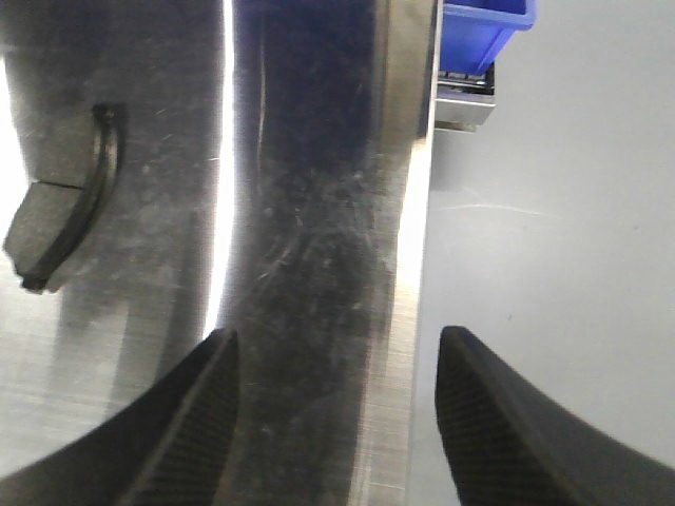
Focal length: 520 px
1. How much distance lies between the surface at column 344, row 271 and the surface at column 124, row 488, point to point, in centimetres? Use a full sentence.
From the surface at column 344, row 271 to the surface at column 124, row 488 it is 23.1 cm.
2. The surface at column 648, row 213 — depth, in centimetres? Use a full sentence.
In this image, the depth of the surface at column 648, row 213 is roughly 106.6 cm.
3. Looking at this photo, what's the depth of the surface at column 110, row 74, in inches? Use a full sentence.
From where the picture was taken, the surface at column 110, row 74 is about 13.2 in away.
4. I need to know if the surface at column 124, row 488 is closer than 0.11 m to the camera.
yes
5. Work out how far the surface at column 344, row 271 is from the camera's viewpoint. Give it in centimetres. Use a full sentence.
The surface at column 344, row 271 has a depth from the camera of 29.0 cm.
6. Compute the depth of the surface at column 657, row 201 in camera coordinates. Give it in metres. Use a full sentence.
The camera sees the surface at column 657, row 201 at a depth of 1.066 m.
